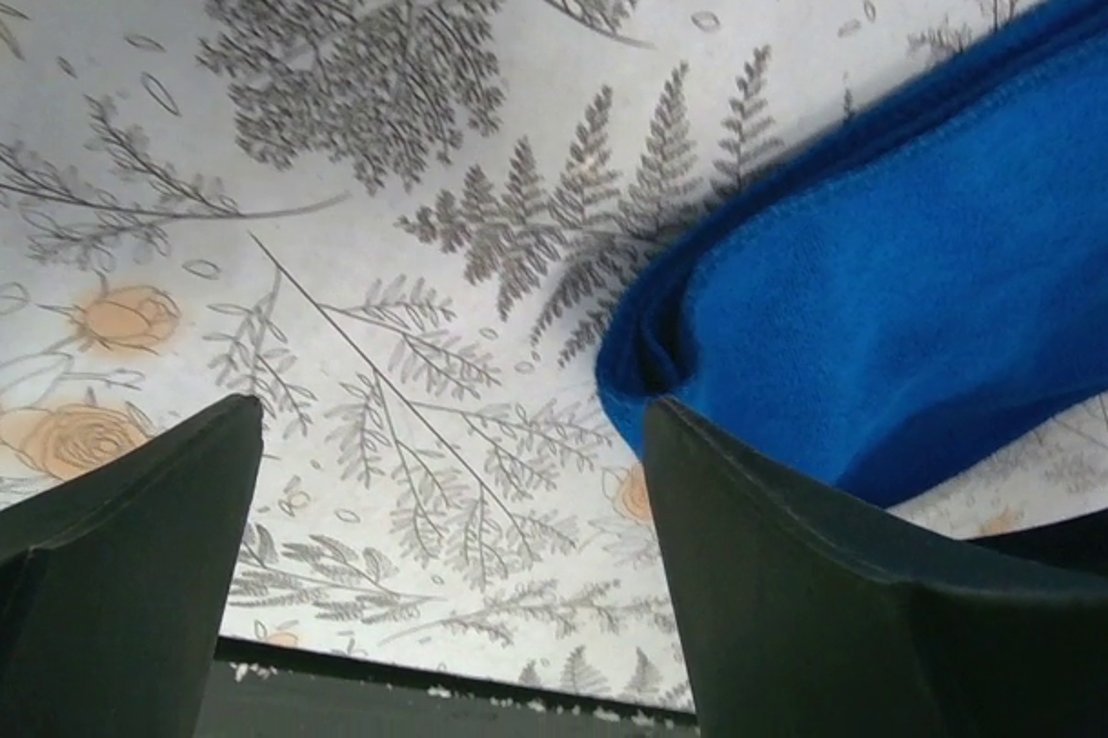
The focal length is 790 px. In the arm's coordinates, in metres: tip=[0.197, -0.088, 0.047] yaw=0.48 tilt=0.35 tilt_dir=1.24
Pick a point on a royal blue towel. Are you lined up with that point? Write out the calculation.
Royal blue towel: at (966, 269)
Where the gripper would land: (403, 280)
Error right in the image ~ 0.155 m
Error up in the image ~ -0.013 m
Image right, in the arm's axes = (cos(yaw), sin(yaw)) = (cos(0.48), sin(0.48)) = (0.887, 0.462)
Image up, in the arm's axes = (-sin(yaw), cos(yaw)) = (-0.462, 0.887)
Move = error right * image right + error up * image up = 0.155 * (0.887, 0.462) + (-0.013) * (-0.462, 0.887) = (0.143, 0.060) m
Goal = tip + move = (0.197, -0.088) + (0.143, 0.060) = (0.340, -0.028) m
Distance to move = sqrt(0.143**2 + 0.060**2) = 0.155 m
Lined up (within 0.02 m)? 0.155 >= 0.02, so no
